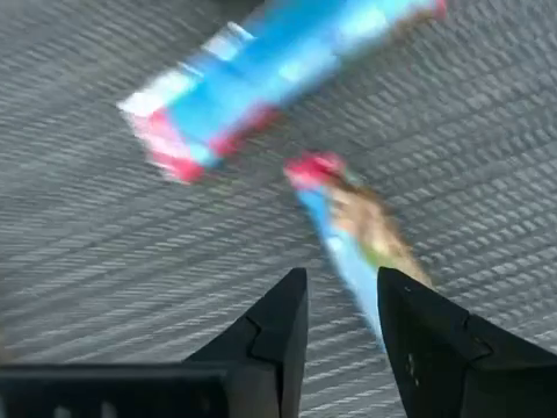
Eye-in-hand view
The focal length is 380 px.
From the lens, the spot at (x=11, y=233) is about 17.4 cm away.
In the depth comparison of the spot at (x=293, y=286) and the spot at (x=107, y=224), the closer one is the spot at (x=293, y=286).
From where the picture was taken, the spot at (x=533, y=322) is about 15.9 cm away.
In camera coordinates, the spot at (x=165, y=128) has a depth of 15.4 cm.
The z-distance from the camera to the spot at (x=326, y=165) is 15.4 cm.
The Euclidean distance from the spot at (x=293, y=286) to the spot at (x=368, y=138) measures 9.0 cm.
